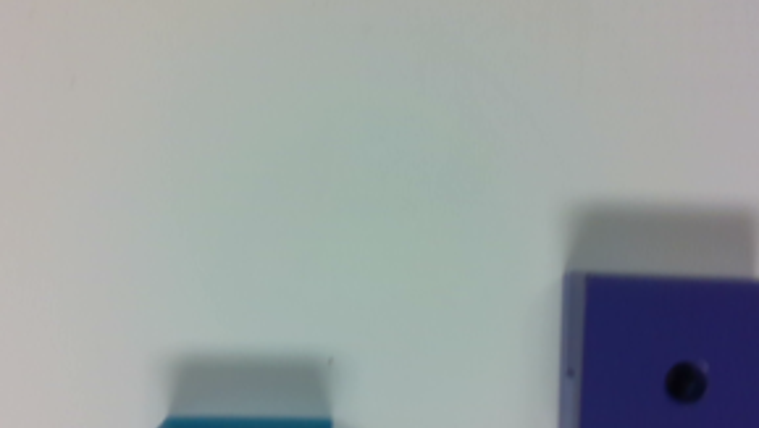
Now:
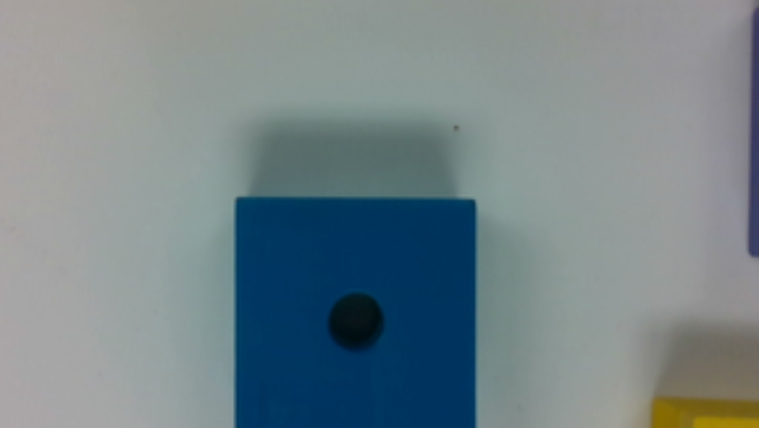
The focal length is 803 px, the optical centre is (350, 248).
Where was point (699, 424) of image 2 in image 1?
out of view
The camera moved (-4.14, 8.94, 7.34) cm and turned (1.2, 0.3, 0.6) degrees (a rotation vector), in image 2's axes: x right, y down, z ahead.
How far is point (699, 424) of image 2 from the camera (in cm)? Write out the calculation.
Match in image 1: out of view, so can't triangulate
Depth ≈ 22.3 cm
